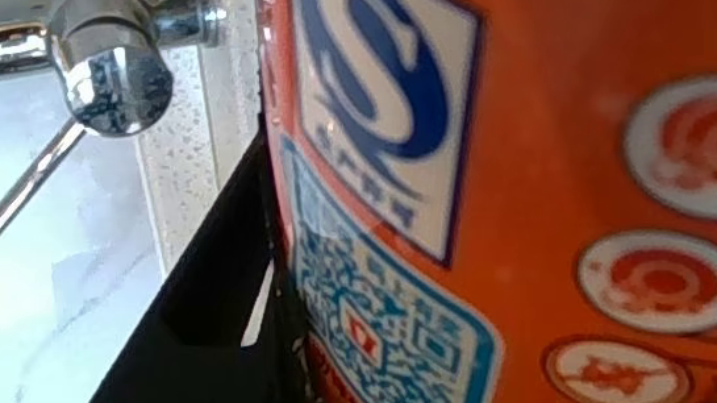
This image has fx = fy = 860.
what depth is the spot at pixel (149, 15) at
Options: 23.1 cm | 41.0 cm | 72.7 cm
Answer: 41.0 cm
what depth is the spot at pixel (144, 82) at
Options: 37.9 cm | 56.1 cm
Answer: 37.9 cm
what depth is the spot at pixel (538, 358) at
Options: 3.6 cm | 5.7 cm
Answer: 5.7 cm
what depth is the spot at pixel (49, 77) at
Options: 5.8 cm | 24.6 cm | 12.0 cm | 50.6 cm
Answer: 50.6 cm
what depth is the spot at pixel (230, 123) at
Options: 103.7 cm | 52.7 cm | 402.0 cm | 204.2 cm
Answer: 52.7 cm
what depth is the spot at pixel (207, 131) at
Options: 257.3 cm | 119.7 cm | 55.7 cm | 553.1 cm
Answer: 55.7 cm
